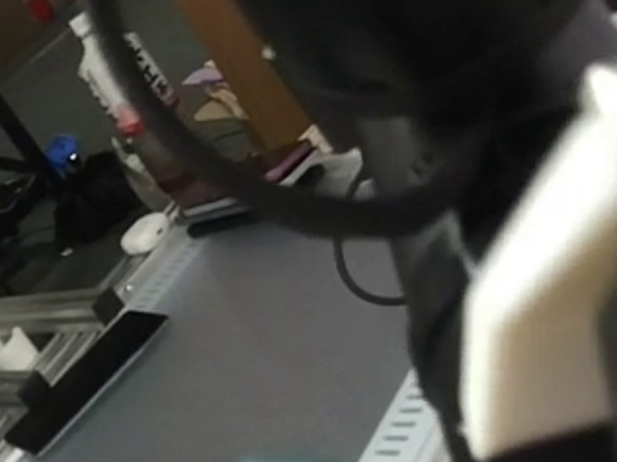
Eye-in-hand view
3D dist the point at (223, 225) to the point at (430, 47): 83 cm
the point at (373, 162) depth estimate: 18 cm
the point at (430, 47) camera range: 14 cm
